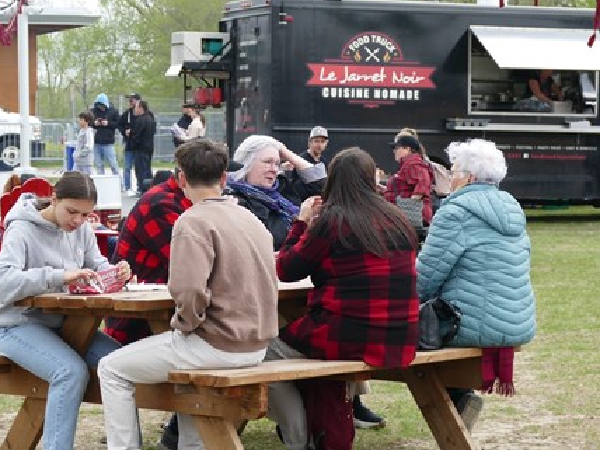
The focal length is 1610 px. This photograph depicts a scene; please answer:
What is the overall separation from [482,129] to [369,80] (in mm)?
1758

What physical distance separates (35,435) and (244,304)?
1.28 m

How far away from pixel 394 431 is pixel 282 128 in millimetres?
13271

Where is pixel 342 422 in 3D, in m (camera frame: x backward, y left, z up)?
(-7.56, -0.20, -0.93)

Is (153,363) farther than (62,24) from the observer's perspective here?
No

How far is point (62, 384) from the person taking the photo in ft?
23.2

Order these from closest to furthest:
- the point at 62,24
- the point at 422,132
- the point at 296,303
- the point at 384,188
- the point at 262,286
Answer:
the point at 262,286, the point at 296,303, the point at 384,188, the point at 422,132, the point at 62,24

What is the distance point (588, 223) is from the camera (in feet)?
79.3

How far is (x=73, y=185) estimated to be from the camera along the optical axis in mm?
7160

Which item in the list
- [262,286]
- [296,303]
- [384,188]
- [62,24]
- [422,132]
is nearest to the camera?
[262,286]

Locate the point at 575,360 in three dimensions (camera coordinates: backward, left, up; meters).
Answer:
(-10.69, -1.84, -0.91)

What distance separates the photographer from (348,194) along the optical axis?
23.7ft

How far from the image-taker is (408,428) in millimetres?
8637

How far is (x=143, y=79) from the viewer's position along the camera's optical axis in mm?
63414

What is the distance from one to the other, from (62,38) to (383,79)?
1844 inches

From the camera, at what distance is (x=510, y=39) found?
22.4m

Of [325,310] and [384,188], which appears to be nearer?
[325,310]

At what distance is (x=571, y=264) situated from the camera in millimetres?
17470

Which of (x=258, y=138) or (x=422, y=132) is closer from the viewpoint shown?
(x=258, y=138)

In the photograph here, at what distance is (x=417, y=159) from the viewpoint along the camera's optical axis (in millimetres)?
13773

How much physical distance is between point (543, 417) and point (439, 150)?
44.9ft

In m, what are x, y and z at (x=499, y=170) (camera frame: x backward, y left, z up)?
(-7.85, -0.98, 0.27)

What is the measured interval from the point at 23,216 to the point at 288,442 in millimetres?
1621
